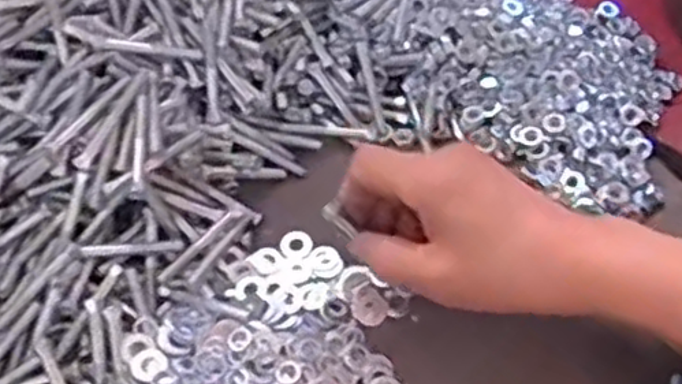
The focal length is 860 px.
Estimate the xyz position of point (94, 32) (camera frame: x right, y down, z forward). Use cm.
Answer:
(-13.4, -8.9, 48.6)

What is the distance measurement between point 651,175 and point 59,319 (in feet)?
1.068

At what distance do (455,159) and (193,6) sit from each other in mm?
205

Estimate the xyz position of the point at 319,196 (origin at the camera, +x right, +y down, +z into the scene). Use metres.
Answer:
(-0.012, 0.002, 0.507)

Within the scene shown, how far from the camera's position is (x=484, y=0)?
1.774 feet

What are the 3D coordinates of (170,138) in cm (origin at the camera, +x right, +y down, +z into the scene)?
(-8.9, -2.8, 46.4)

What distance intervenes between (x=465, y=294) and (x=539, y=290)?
0.108 ft

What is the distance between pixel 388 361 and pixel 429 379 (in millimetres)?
23

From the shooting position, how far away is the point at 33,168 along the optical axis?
0.472 meters

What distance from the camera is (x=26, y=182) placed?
473mm

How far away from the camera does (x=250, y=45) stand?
1.619 ft

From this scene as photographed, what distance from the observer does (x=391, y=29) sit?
0.525 meters

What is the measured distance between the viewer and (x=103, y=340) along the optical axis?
0.440m

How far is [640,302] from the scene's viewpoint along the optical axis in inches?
14.16

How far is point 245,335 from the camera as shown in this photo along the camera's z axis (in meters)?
0.430

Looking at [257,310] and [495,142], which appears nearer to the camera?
[257,310]

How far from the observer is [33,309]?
449 millimetres

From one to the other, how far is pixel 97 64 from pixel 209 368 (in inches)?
7.05

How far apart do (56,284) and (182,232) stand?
0.069 metres
